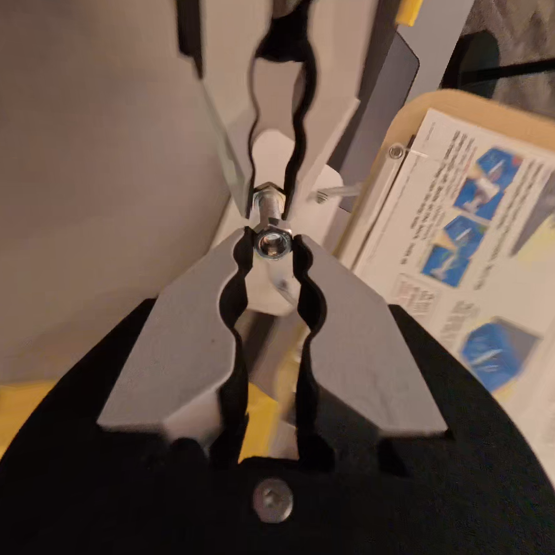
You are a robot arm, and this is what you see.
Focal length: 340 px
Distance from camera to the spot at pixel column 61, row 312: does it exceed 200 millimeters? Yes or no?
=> Yes.
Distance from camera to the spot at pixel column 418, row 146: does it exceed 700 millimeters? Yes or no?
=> No.
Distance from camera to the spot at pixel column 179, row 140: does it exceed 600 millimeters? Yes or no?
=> No.
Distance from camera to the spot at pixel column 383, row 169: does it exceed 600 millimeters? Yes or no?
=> No.
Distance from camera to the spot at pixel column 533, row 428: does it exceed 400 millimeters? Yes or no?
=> No.
